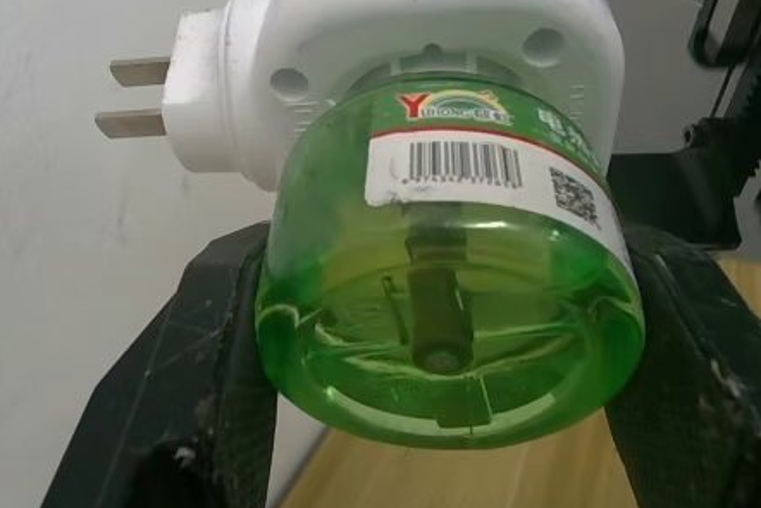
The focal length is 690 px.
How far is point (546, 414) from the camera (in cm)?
7.7
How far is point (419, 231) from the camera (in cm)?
6.2
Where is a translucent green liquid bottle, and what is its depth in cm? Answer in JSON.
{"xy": [451, 305], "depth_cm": 6.7}
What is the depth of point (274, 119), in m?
0.095
